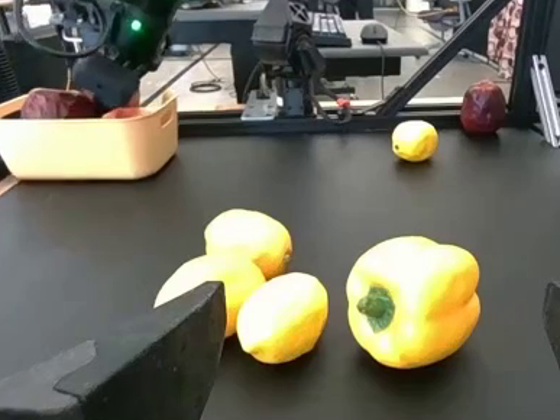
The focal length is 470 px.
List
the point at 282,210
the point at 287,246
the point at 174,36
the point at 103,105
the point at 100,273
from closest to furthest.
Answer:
the point at 287,246 → the point at 100,273 → the point at 282,210 → the point at 103,105 → the point at 174,36

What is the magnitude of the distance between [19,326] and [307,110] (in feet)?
1.617

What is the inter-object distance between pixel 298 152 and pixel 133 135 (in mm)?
213

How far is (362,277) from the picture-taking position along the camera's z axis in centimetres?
29.5

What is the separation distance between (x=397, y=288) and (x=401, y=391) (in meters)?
0.066

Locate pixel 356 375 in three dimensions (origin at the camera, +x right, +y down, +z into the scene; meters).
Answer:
(0.049, 0.107, 0.295)

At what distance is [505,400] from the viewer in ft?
0.869

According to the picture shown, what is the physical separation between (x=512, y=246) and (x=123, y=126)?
0.433 metres

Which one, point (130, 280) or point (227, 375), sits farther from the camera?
point (130, 280)

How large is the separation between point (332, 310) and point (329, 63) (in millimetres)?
752

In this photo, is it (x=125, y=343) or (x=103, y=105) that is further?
(x=103, y=105)

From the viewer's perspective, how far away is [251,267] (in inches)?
13.20

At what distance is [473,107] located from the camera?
0.658m

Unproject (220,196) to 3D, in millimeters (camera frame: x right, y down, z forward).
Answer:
(-65, -15, 547)

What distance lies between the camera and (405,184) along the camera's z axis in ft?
1.788

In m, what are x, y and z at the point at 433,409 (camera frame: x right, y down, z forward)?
(0.091, 0.118, 0.266)

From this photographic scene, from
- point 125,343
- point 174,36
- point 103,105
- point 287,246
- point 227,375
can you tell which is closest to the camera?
point 125,343

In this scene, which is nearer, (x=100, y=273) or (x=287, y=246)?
(x=287, y=246)

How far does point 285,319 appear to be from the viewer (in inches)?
11.22

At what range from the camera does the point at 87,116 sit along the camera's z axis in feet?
1.934

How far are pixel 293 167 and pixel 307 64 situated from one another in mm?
191

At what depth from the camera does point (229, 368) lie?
31.3cm

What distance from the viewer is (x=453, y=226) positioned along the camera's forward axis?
0.452 metres
